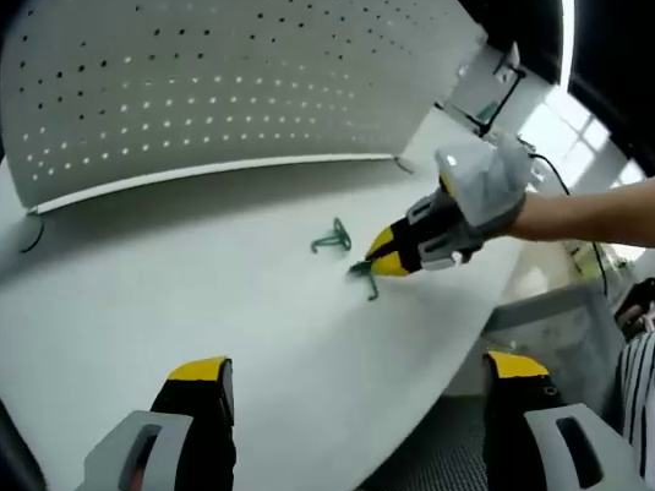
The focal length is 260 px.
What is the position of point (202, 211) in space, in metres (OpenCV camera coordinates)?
(-0.143, -0.037, 0.270)

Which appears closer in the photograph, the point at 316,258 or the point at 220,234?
the point at 220,234

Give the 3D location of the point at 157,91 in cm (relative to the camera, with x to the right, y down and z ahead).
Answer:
(-17.8, -15.1, 18.6)

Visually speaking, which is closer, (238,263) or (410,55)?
(238,263)

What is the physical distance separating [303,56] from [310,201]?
0.19 meters

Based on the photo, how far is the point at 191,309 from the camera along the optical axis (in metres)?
0.20

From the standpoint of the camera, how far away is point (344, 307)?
0.842ft

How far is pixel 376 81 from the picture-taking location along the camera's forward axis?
1.132 feet

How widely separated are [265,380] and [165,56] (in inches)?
11.94

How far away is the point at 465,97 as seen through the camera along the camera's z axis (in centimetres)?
362.8

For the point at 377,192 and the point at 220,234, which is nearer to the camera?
the point at 220,234

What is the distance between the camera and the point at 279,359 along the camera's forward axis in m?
0.20

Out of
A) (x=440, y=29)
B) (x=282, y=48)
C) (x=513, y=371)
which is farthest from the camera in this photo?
(x=440, y=29)

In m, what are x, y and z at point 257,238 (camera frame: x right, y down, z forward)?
(-0.076, -0.008, 0.276)

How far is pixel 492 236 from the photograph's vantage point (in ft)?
0.69

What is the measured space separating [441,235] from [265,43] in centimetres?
27.8

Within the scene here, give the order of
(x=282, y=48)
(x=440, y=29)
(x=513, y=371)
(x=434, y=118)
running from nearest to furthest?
1. (x=513, y=371)
2. (x=282, y=48)
3. (x=440, y=29)
4. (x=434, y=118)

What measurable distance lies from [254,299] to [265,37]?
269mm

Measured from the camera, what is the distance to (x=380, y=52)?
0.30 metres

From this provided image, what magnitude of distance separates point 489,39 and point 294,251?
5.43m

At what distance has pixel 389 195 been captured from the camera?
1.440 ft

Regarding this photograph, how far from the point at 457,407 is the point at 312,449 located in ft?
0.55

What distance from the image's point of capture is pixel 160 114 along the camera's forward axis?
210mm
